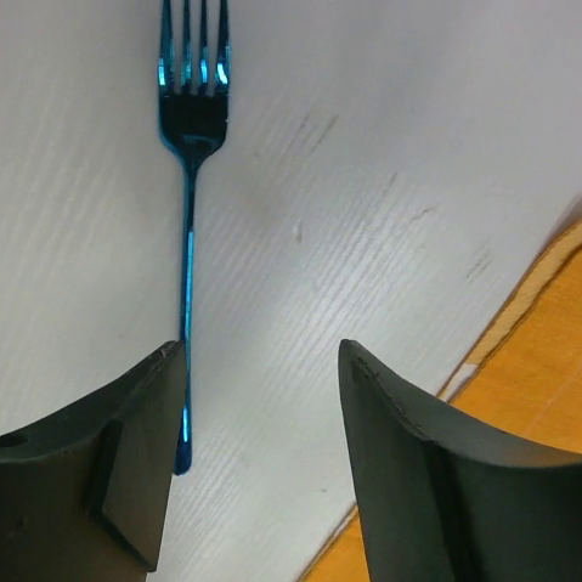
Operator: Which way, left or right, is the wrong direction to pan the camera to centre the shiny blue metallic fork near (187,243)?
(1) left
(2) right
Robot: 2
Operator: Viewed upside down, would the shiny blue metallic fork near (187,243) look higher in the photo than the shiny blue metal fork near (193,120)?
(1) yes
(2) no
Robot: 1
